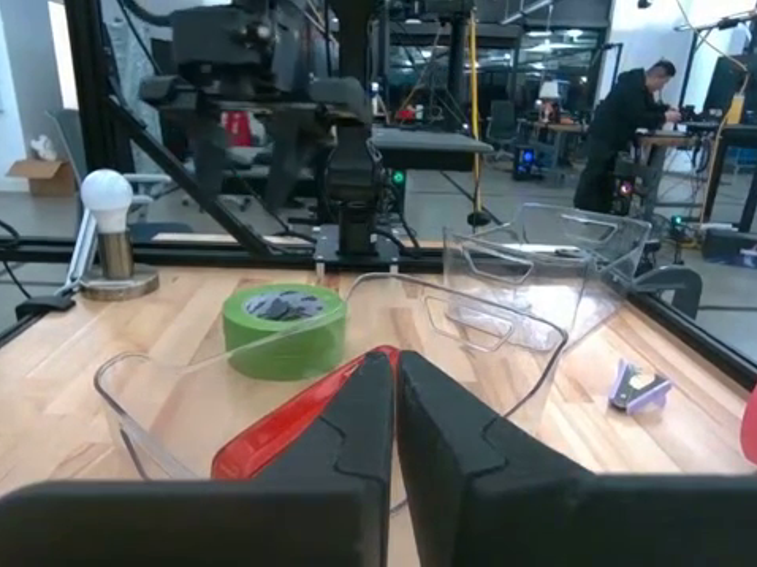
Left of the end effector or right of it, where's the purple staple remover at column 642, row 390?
right
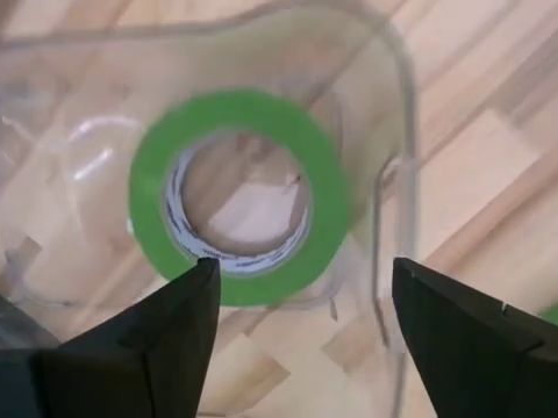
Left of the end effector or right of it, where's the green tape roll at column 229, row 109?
left
